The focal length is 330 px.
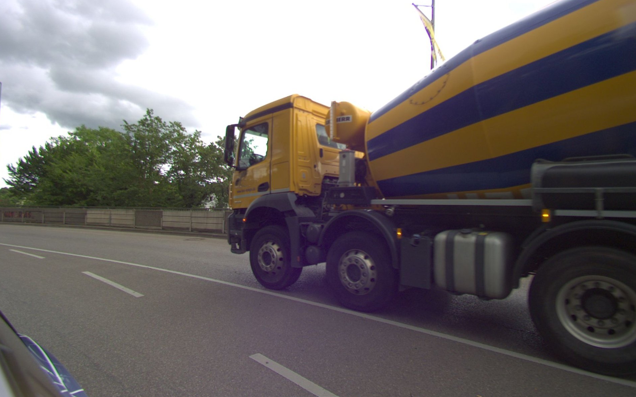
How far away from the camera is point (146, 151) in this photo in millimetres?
26825

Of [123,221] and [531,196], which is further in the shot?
[123,221]

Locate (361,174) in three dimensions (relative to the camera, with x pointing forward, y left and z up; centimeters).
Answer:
(511, -68, 36)

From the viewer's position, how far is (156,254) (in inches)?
372

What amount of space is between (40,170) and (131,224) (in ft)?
86.9

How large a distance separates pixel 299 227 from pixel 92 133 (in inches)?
1903

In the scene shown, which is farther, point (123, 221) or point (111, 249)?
point (123, 221)

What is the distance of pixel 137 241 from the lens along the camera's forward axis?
12.8 m

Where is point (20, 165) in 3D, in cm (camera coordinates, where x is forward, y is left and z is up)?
(3428, 3091, 332)

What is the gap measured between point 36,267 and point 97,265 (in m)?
1.28

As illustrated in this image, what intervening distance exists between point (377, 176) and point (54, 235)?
16809 millimetres

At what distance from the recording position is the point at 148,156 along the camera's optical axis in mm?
26130

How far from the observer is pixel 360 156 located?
5107mm

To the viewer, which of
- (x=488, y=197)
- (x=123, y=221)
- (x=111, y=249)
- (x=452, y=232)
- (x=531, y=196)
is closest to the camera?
(x=531, y=196)

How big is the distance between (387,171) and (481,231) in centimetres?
253

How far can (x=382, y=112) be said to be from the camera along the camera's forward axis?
4.69 metres

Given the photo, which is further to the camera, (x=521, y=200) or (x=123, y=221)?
(x=123, y=221)

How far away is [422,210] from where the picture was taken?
4.46m

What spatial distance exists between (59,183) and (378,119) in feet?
106

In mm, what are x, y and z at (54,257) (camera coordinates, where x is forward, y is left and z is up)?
(9082, 7212, -1574)

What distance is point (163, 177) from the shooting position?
25.5m

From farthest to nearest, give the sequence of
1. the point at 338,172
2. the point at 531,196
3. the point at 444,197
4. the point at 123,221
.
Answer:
1. the point at 123,221
2. the point at 338,172
3. the point at 444,197
4. the point at 531,196

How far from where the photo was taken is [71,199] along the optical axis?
28.6 metres
